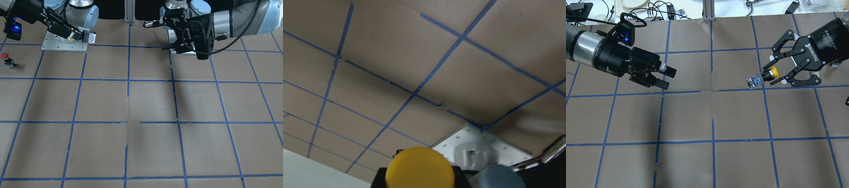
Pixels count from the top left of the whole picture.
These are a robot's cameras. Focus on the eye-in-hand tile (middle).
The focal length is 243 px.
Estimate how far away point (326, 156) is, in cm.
130.4
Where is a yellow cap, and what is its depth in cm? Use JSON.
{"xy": [419, 179], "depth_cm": 13.7}
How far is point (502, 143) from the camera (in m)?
0.776
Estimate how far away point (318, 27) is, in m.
0.602
